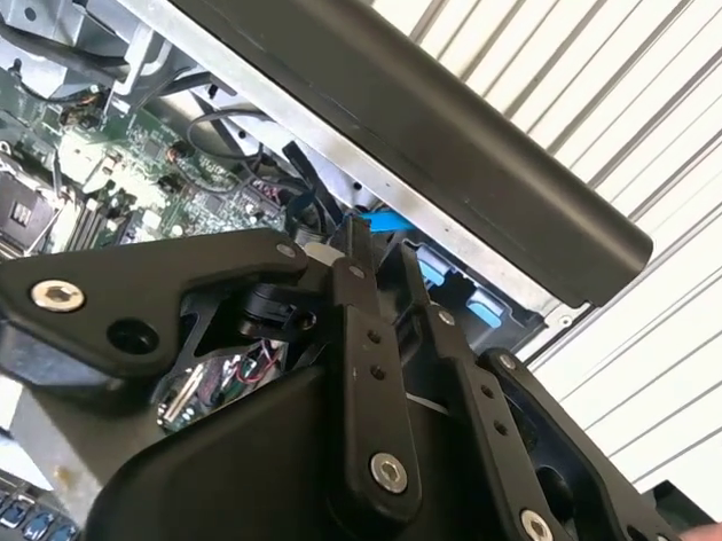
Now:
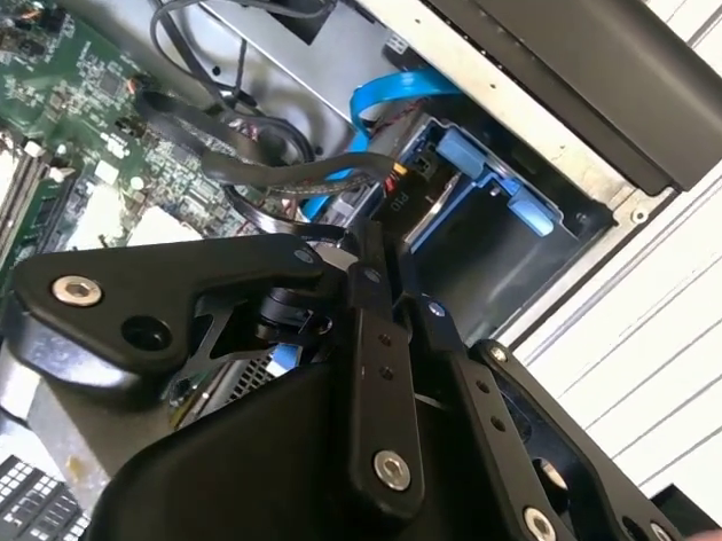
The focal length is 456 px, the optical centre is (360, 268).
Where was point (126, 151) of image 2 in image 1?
[167, 203]
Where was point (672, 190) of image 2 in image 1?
[589, 305]
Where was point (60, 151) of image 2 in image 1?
[113, 204]
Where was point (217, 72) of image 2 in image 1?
[242, 136]
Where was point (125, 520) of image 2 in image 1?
on the gripper
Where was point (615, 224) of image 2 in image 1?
[547, 326]
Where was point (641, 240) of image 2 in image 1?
hidden
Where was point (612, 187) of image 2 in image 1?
[542, 301]
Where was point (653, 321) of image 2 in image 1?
[634, 348]
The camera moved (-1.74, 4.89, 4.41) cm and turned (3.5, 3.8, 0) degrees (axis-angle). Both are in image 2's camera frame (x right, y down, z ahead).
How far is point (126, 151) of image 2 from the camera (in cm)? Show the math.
In image 1: (167, 203)
Lens distortion: small
With the camera's turn undone = (167, 203) rotated by (-3.5, -3.8, 0) degrees = (132, 230)
Shift in y = 230 - 151 = 79 px
Pixels from centre = 230 - 268 = -38 px
Depth = (focal length * move down - pixels from centre * move ahead) / shift = (456 * 4.89 - (-38) * 4.41) / 79 = (2229.84 - (-167.58)) / 79 = 2397.42 / 79 = 30.3 cm
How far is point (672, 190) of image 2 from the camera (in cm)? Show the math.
In image 1: (589, 305)
Lens distortion: small
With the camera's turn undone = (589, 305) rotated by (-3.5, -3.8, 0) degrees = (554, 332)
Shift in y = 332 - 190 = 142 px
Pixels from centre = 332 - 268 = 64 px
Depth = (focal length * move down - pixels from centre * move ahead) / shift = (456 * 4.89 - 64 * 4.41) / 142 = (2229.84 - 282.24) / 142 = 1947.6 / 142 = 13.7 cm
